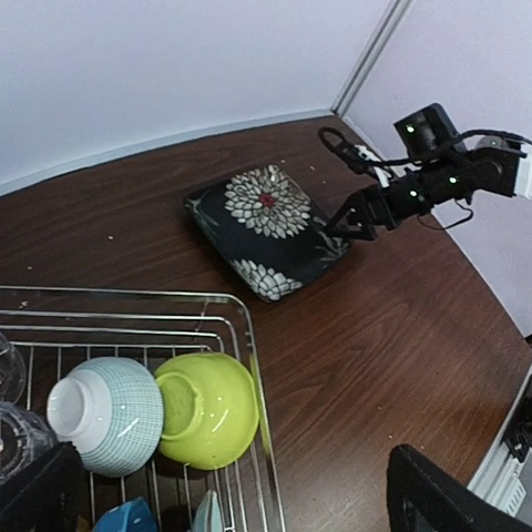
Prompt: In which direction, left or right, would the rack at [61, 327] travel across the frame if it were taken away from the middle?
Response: Left

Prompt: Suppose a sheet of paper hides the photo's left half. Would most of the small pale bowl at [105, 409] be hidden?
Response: Yes

